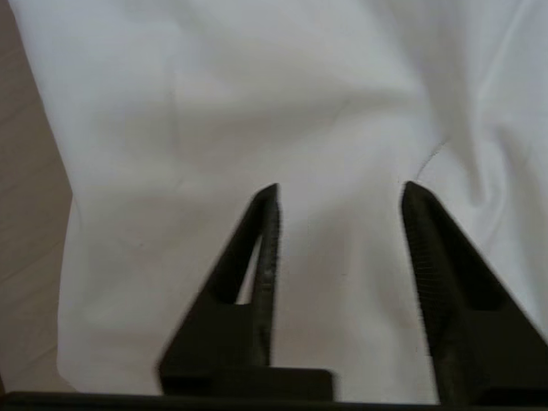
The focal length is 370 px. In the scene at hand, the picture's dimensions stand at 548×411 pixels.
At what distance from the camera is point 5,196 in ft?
3.017

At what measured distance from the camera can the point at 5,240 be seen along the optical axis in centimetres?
87.7

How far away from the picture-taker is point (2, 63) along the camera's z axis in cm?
106.2

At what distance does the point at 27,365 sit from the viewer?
77.2cm

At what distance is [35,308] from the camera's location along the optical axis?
0.808 m

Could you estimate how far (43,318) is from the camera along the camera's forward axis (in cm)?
79.6

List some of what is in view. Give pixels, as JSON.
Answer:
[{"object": "duvet", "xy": [308, 114]}]

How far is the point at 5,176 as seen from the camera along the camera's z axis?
3.083 ft
